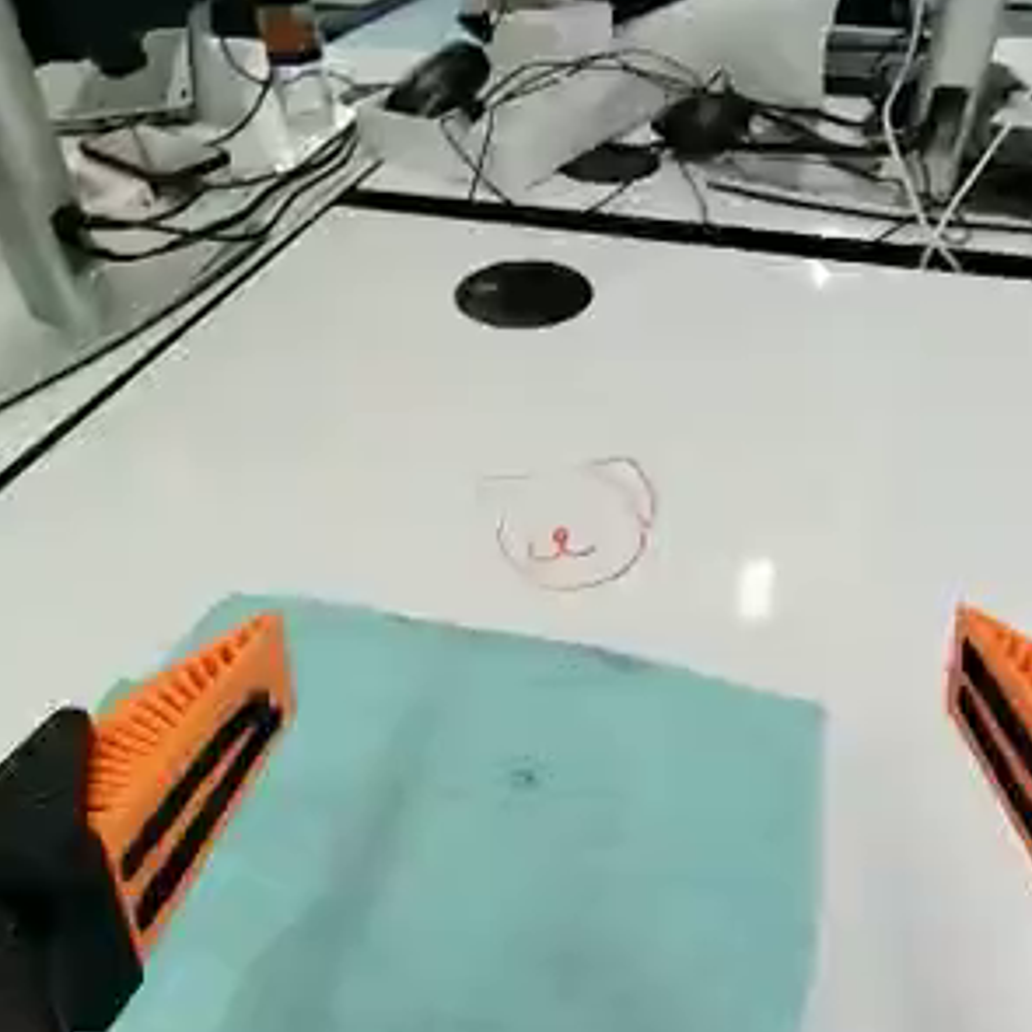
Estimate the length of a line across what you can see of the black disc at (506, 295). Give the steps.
Actual size ≈ 8.7 cm
Opposite edges: (456, 295), (592, 295)
Size in pixels = 592 − 456 = 136 px
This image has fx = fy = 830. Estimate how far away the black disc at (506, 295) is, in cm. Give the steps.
Distance = focal length × actual size / size in pixels = 830 × 8.7 / 136 = 53.1 cm
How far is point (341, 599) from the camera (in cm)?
33.8
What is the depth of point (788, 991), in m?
0.229
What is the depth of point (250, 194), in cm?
74.2
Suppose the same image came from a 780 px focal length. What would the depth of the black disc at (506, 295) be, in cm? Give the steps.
Distance = focal length × actual size / size in pixels = 780 × 8.7 / 136 = 49.9 cm
